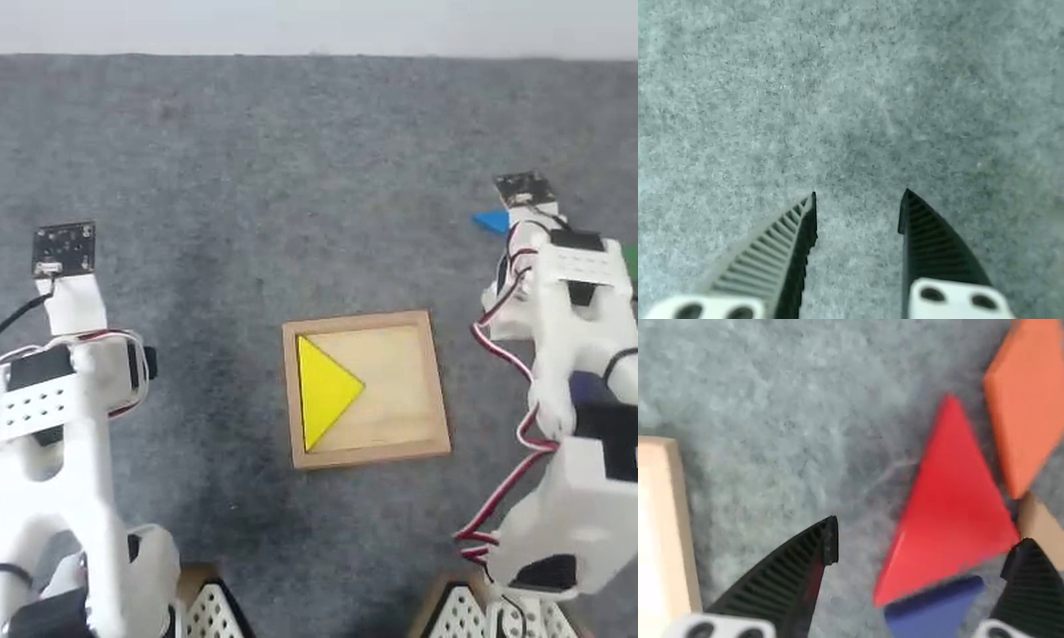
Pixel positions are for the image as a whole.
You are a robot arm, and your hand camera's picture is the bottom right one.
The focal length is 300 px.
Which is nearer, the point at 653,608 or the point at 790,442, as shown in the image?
the point at 790,442

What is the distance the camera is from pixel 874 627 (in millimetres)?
152

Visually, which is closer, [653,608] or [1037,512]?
[1037,512]

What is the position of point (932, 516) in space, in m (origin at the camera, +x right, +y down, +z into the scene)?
(0.030, 0.015, 0.122)

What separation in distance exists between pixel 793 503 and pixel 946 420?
70 mm

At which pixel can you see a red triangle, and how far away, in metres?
[951, 506], 0.120 metres

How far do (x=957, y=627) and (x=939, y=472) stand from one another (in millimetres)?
78

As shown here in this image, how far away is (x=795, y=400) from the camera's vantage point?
0.375 ft

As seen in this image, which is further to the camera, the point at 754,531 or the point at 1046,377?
the point at 754,531

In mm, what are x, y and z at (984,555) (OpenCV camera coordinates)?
(54, 32, 128)

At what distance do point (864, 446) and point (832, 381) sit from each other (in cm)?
2.8

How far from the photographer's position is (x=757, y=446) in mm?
120

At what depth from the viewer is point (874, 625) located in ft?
0.498

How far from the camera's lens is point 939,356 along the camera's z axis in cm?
11.1

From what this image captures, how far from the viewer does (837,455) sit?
0.399 feet

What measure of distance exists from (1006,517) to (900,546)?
4.4 centimetres

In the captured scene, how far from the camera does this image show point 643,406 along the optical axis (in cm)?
11.4

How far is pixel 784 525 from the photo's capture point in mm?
132
